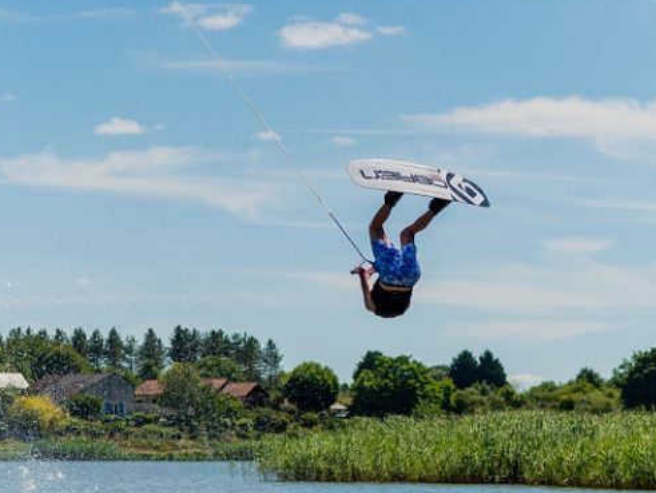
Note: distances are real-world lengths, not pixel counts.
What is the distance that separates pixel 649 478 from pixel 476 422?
725cm

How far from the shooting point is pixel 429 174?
1716cm

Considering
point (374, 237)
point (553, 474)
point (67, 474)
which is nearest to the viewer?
point (374, 237)

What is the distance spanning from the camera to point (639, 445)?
134 feet

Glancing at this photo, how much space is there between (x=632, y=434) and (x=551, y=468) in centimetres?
273

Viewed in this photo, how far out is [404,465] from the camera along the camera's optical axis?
44960 mm

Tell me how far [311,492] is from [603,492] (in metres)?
9.52

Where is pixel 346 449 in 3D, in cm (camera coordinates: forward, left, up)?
(4665, -63, -679)

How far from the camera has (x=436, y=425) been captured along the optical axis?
47950 millimetres

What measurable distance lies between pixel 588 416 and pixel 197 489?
15.0m

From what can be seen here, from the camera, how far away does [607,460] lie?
41.6 meters

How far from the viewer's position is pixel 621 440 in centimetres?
4228

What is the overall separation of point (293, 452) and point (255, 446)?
7041 millimetres

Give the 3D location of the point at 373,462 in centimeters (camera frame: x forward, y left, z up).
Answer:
(4560, -149, -708)

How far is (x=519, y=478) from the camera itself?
145 ft

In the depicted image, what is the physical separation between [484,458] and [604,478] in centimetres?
405

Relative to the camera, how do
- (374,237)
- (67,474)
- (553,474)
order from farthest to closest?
(67,474) → (553,474) → (374,237)

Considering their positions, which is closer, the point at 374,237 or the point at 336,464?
the point at 374,237

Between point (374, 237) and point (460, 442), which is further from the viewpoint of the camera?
point (460, 442)

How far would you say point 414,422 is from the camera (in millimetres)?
49459

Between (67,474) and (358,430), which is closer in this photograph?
(358,430)

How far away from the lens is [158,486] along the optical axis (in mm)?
56145

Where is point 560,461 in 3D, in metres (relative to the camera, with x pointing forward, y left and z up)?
(43.05, -7.19, -6.66)
